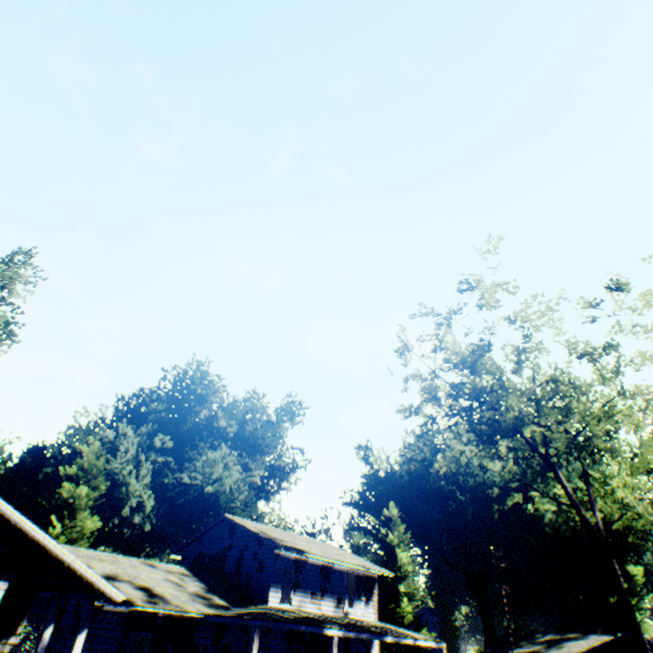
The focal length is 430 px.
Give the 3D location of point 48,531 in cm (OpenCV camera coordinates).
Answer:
(-2139, 1558, 3320)

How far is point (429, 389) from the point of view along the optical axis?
27.8 metres

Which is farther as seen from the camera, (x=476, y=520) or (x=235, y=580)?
(x=476, y=520)

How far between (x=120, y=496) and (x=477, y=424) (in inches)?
1217

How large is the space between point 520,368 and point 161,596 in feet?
73.7

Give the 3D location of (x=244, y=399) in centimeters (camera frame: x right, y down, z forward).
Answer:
(-1100, 946, 5722)

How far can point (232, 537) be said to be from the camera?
98.8ft

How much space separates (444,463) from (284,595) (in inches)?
556

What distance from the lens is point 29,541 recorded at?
12.0m

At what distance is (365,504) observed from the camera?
80.3 metres

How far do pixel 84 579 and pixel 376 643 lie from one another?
25072mm

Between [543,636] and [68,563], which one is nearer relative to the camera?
[68,563]

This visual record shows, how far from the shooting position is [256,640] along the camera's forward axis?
18964 mm

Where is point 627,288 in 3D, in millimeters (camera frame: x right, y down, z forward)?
(14821, -1969, 21814)

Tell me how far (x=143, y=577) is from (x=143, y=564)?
2.43 meters

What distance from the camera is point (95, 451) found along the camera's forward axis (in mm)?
35996

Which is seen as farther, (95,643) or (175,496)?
(175,496)

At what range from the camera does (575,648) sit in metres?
48.7

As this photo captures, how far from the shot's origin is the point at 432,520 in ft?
233

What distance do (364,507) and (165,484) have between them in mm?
44473

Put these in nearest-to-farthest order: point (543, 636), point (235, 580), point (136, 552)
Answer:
point (235, 580) < point (136, 552) < point (543, 636)

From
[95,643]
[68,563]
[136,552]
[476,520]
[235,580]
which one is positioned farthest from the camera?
[476,520]

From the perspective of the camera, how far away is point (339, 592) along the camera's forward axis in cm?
2992
